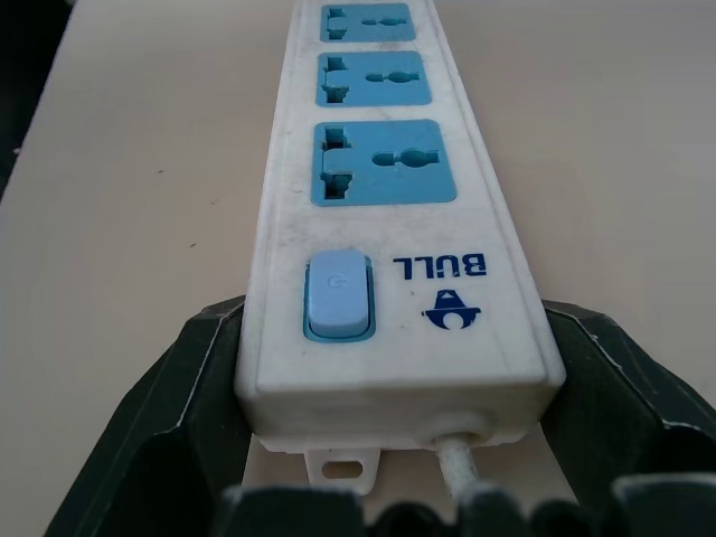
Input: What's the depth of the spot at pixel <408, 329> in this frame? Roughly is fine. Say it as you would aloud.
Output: seventy-five millimetres
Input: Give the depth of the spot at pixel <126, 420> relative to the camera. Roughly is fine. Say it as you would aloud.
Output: sixty millimetres
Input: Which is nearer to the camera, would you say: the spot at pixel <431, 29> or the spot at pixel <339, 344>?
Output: the spot at pixel <339, 344>
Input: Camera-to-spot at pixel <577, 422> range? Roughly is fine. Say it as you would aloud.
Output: seventy millimetres
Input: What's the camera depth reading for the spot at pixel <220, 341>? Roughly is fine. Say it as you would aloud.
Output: seventy-two millimetres
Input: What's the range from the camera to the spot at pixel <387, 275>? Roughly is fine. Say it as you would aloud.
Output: eighty-one millimetres
